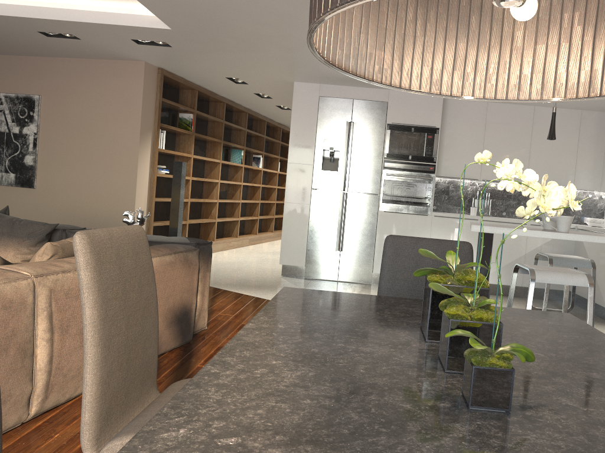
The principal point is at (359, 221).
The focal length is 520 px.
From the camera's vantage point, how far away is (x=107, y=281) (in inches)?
52.9

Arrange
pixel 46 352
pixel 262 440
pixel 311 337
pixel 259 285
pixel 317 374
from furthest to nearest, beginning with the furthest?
pixel 259 285 → pixel 46 352 → pixel 311 337 → pixel 317 374 → pixel 262 440

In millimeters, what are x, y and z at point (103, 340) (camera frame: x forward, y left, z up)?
(1307, 644, -299)

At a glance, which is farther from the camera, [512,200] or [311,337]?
[512,200]

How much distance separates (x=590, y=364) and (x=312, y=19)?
100 centimetres

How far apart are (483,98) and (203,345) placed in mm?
2805

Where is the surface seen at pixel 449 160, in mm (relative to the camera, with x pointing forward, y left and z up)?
(6852, -1183, 808)

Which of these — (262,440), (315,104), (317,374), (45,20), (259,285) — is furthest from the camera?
(315,104)

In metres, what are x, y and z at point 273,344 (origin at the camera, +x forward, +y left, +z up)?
(1.18, 0.20, -0.28)

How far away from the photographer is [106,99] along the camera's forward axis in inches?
249

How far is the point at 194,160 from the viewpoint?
8.08 meters

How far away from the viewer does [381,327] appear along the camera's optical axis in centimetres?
142

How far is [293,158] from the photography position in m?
6.65

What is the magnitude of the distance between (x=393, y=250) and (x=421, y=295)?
8.4 inches

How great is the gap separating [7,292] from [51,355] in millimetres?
384

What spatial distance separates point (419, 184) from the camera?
21.8 ft

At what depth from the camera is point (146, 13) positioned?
16.1ft

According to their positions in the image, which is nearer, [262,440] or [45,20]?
[262,440]

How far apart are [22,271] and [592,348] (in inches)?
87.2

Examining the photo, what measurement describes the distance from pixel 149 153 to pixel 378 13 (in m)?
6.21

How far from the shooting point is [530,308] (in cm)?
281

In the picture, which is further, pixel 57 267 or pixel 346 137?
pixel 346 137

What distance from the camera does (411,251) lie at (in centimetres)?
215
